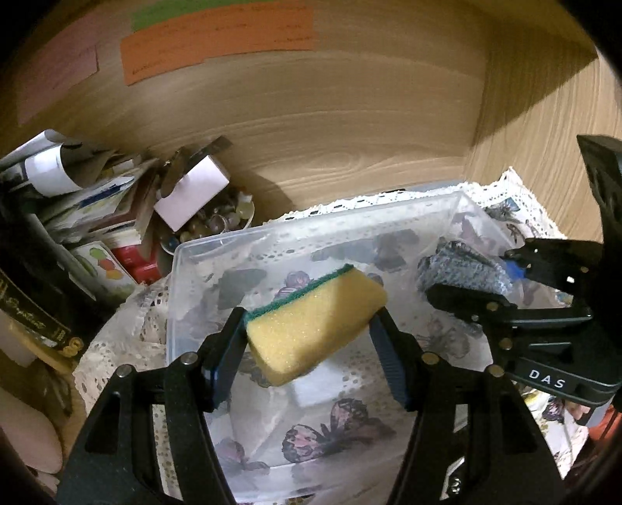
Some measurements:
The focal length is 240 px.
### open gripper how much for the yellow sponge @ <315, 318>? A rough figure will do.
roughly 3cm

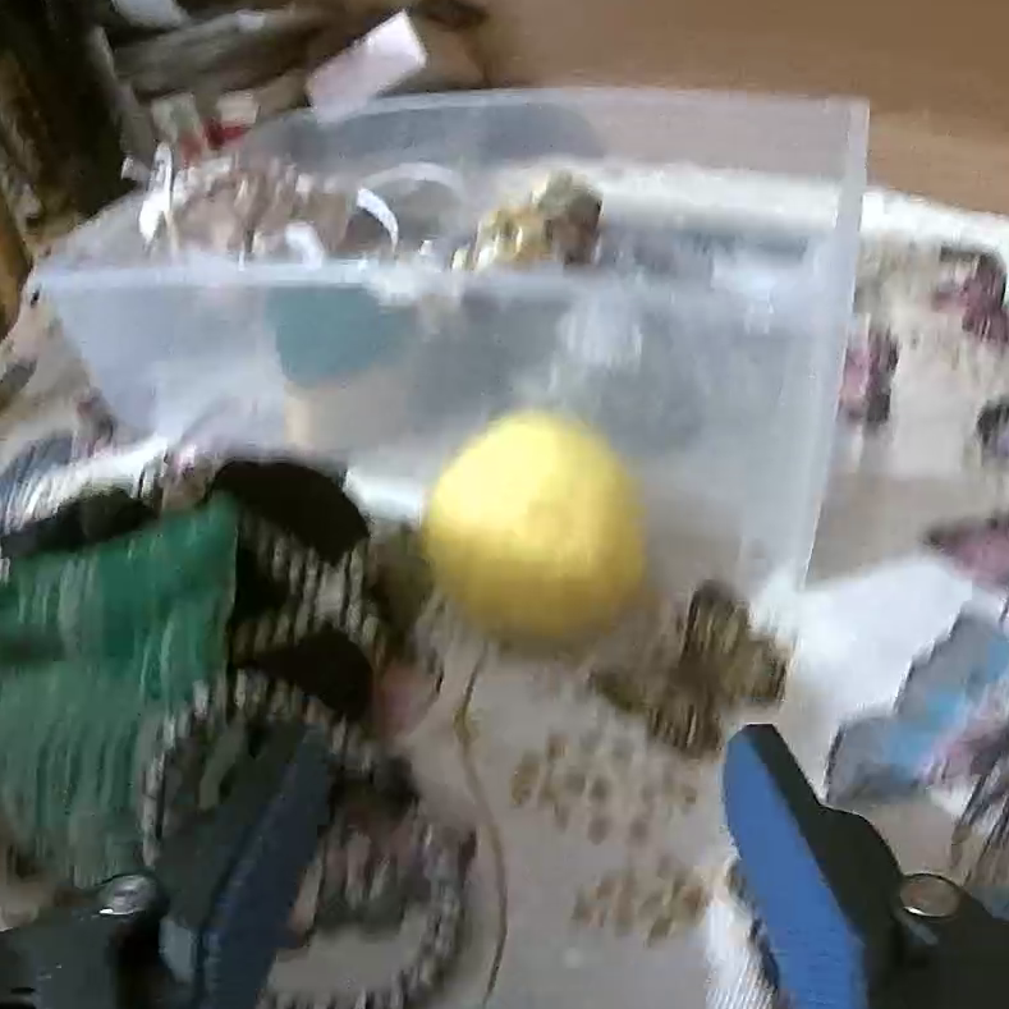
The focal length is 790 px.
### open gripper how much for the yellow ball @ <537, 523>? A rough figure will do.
roughly 5cm

